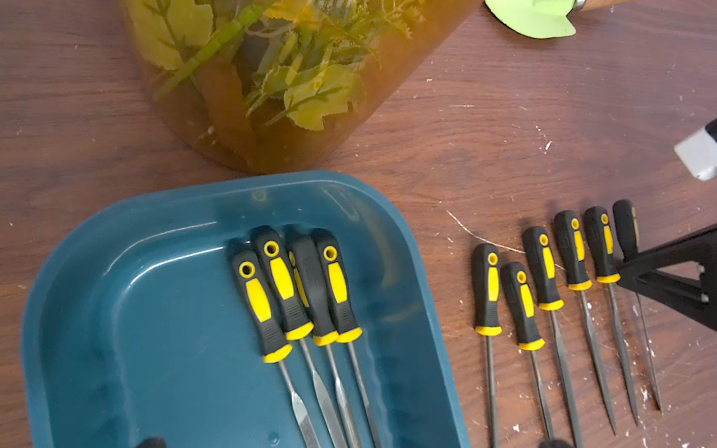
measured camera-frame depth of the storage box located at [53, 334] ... 5.5 inches.
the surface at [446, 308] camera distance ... 10.8 inches.
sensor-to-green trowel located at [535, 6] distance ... 14.6 inches.
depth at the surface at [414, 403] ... 8.4 inches.
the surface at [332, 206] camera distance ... 8.3 inches.
